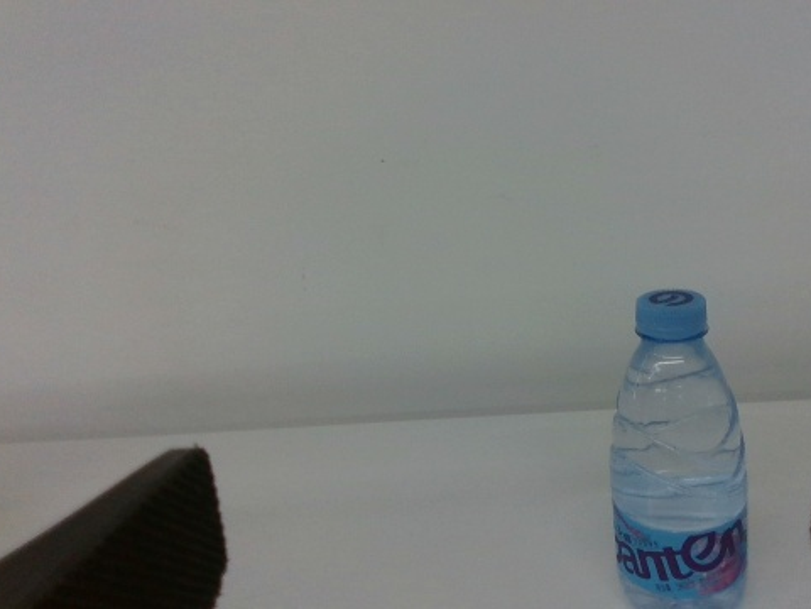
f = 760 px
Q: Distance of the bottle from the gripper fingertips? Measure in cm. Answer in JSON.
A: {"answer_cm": 23.8}
